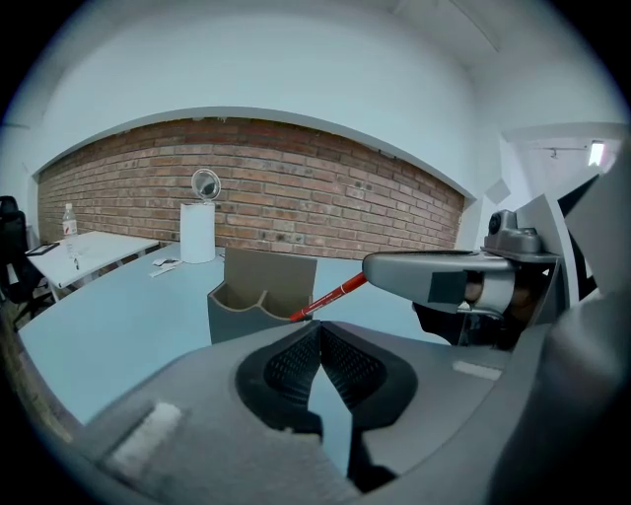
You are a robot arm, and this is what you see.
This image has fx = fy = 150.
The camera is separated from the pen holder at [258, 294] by 9.0 in.
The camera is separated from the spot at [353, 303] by 15.8 in.
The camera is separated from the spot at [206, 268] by 17.2 in.
